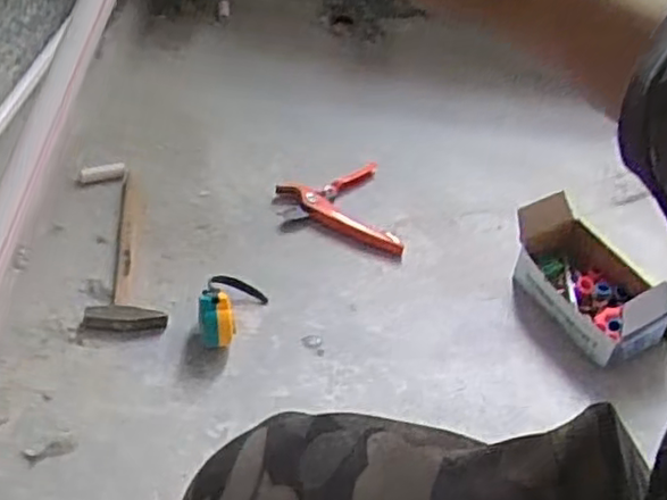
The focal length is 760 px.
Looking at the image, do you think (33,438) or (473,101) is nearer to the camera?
(33,438)

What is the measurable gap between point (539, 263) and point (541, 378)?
17.6 centimetres

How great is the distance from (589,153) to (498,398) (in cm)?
56.2

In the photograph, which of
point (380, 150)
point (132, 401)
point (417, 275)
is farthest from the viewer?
point (380, 150)

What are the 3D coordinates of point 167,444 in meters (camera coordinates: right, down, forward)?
(-0.183, 0.215, 0.834)

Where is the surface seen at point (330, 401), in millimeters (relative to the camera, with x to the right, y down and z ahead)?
(-4, 181, 914)

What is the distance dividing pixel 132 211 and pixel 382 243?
36.4 centimetres

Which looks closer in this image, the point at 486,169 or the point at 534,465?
the point at 534,465

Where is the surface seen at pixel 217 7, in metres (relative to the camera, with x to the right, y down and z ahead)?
(-0.225, -0.472, 1.477)

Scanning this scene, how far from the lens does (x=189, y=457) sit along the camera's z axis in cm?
82.6

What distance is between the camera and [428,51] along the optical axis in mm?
1499

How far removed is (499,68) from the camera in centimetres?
146.2

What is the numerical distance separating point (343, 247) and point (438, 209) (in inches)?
7.03

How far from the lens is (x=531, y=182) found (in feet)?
4.249

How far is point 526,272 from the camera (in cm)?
105.8

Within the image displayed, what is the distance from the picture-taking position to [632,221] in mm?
1207

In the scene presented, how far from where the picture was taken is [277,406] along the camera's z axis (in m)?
0.901

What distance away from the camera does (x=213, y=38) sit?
57.61 inches

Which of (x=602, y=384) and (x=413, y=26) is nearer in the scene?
(x=602, y=384)

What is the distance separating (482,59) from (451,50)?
2.42 inches

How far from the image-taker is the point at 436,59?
149.1 cm

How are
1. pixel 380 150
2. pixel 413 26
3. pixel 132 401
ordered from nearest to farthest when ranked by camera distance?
pixel 132 401, pixel 380 150, pixel 413 26

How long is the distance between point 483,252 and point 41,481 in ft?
2.227
